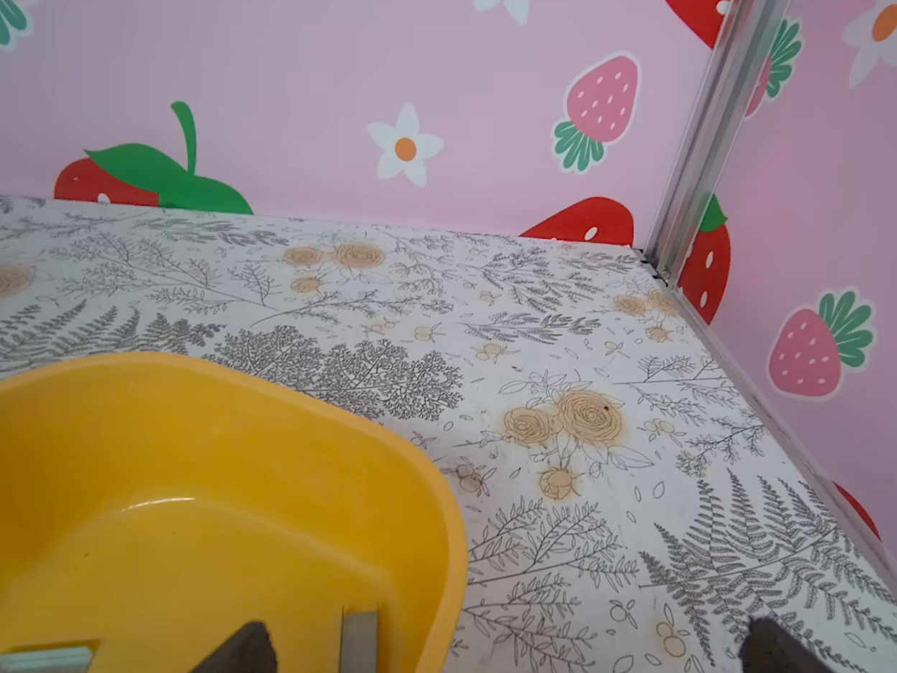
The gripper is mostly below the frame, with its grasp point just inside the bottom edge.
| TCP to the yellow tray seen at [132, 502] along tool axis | 8.7 centimeters |
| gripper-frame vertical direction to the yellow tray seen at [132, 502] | down |
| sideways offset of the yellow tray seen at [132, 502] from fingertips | left by 14.6 centimeters |
